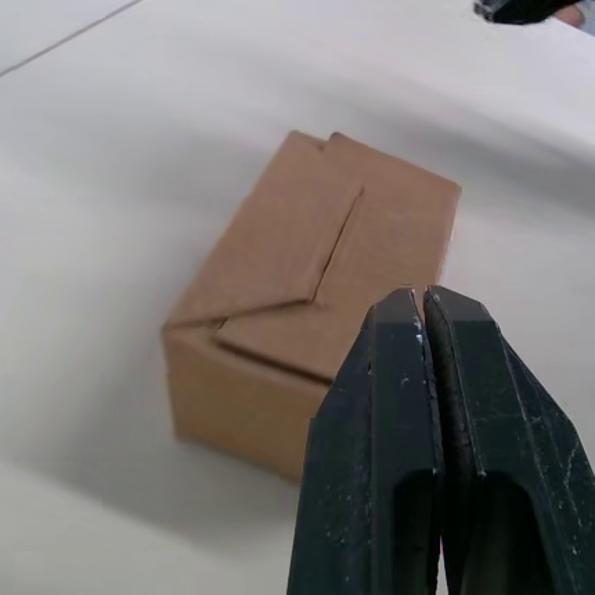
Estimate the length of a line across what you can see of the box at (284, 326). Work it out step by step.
Real size ~ 12.2 cm
Edge pixels: (208, 444), (394, 158)
Apparent size = sqrt((394 - 208)**2 + (444 - 158)**2) = 341 px
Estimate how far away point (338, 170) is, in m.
0.20
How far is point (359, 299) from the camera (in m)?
0.15
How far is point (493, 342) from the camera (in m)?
0.07
